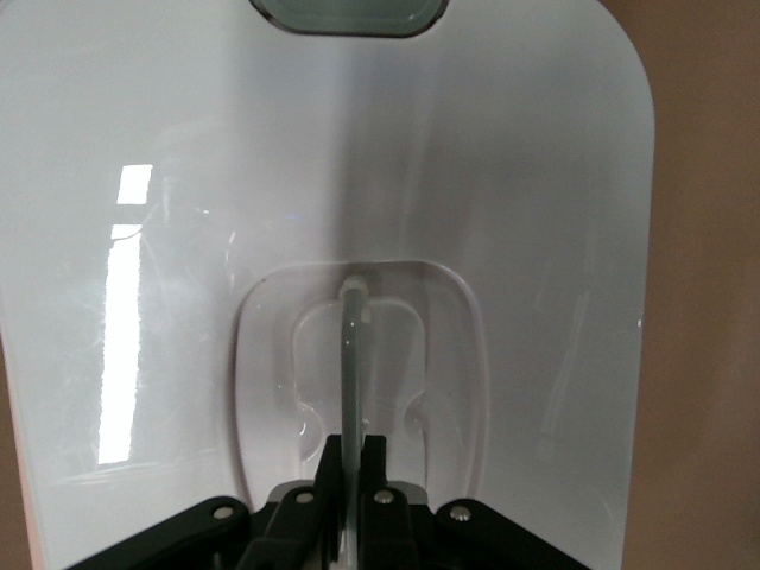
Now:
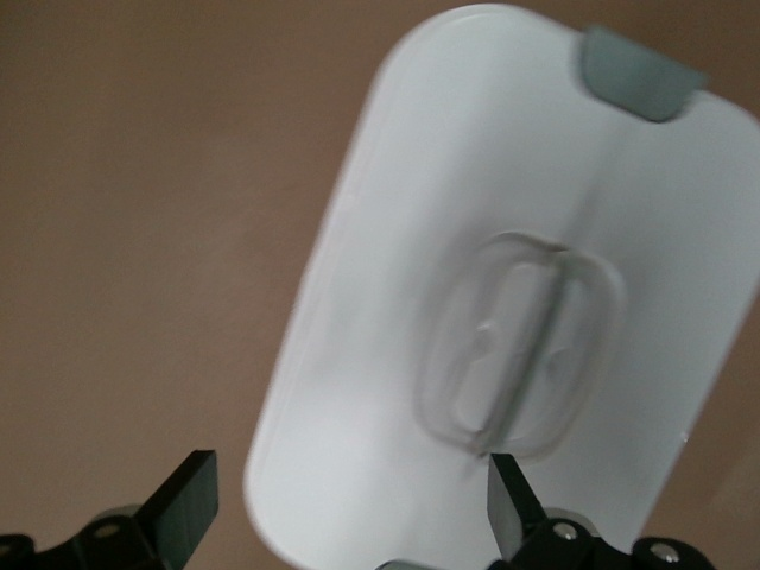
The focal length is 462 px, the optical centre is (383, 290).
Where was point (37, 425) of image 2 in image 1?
out of view
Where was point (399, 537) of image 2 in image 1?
out of view
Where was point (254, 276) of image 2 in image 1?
hidden
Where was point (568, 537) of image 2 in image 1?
on the gripper
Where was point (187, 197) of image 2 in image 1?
out of view
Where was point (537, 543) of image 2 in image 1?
on the gripper
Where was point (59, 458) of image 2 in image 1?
out of view
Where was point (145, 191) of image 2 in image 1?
out of view
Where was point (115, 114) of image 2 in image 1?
out of view
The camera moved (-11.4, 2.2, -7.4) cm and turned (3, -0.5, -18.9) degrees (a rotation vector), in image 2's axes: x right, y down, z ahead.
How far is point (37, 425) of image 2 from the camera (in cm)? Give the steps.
Same point in image 1: out of view, so can't triangulate
Estimated depth ≈ 37.4 cm
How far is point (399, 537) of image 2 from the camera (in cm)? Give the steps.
Same point in image 1: out of view, so can't triangulate
Estimated depth ≈ 26.8 cm
